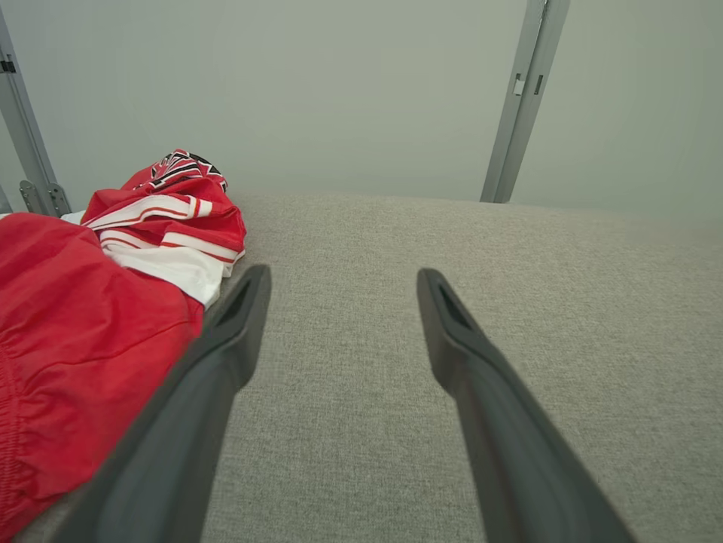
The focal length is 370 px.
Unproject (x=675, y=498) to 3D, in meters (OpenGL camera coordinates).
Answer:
(0.168, -0.121, -0.200)

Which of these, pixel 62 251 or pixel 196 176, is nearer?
pixel 62 251

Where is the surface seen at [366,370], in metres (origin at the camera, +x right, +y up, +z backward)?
(0.003, -0.065, -0.243)

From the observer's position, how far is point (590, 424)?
0.229 meters

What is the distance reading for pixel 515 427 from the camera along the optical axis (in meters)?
0.067

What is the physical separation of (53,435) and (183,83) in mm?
662

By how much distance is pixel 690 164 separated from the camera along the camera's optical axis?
2.620 ft

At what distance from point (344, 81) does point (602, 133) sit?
1.763 feet

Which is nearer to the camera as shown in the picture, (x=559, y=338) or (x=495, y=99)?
(x=559, y=338)

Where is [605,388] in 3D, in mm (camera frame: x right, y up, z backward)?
(160, -77, -250)

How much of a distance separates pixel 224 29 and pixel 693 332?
740mm

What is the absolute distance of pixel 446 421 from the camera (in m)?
0.221

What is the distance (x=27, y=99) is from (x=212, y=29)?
384 mm

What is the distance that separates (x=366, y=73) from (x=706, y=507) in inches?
27.17

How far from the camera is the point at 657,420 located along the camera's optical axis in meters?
0.234

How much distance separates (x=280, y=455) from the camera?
0.196m

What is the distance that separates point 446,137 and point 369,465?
0.673 m

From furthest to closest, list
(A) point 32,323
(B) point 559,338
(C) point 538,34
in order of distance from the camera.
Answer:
(C) point 538,34 → (B) point 559,338 → (A) point 32,323

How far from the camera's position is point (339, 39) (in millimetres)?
616

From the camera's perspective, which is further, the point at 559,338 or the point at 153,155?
the point at 153,155

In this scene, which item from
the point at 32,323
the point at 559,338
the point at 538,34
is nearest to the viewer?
the point at 32,323

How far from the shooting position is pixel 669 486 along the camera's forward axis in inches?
8.04

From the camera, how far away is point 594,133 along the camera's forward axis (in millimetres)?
759
